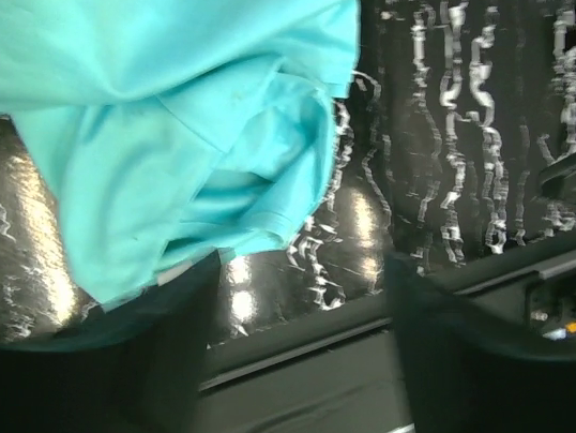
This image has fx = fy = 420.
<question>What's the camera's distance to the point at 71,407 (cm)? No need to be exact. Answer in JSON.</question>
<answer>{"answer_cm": 6}</answer>
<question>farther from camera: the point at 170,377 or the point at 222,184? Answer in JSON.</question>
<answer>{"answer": "point at 222,184"}</answer>
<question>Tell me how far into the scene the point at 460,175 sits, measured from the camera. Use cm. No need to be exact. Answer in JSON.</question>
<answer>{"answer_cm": 42}</answer>
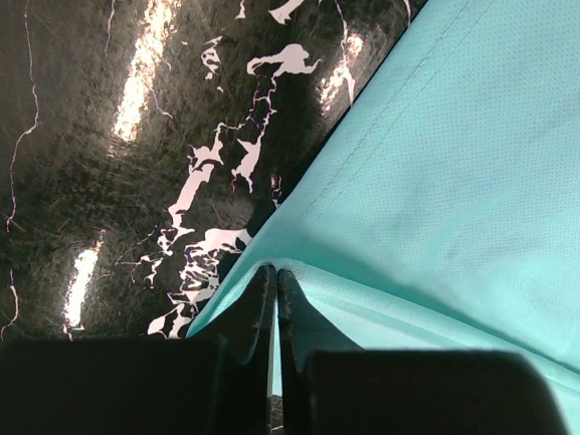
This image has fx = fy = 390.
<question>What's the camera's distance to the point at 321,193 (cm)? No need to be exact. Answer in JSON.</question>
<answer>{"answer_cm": 16}</answer>
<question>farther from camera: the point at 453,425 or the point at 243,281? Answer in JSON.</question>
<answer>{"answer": "point at 243,281"}</answer>
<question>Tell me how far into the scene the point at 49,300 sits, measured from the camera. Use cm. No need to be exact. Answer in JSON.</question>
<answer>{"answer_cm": 19}</answer>
